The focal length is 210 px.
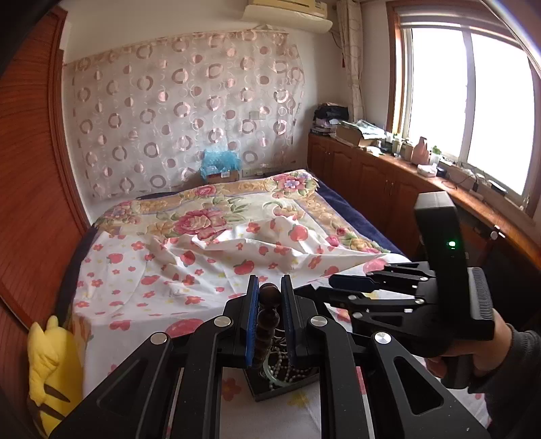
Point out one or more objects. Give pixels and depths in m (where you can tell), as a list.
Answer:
- yellow plush toy (50, 371)
- brown wooden bead bracelet (267, 314)
- box (259, 385): 0.196 m

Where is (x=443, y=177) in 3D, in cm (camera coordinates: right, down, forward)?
(128.4, -38.5, 110.4)

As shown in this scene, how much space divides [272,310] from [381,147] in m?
1.85

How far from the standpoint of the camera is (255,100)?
1683 mm

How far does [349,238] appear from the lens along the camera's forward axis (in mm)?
916

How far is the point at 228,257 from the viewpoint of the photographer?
79.0 cm

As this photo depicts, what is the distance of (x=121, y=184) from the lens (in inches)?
62.70

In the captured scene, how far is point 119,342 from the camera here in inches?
9.21

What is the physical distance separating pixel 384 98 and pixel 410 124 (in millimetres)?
345

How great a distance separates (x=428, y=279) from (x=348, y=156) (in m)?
1.73

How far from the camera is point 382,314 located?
0.442 feet

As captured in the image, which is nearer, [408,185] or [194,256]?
[194,256]

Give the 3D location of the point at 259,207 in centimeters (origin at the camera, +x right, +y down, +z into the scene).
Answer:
(-5.7, -12.2, 113.8)

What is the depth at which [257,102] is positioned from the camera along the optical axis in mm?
1698

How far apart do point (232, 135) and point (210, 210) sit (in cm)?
107.7

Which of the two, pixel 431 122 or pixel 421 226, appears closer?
pixel 421 226

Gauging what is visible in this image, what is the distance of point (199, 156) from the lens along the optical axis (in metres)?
1.81

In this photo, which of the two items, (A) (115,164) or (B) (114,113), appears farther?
(A) (115,164)
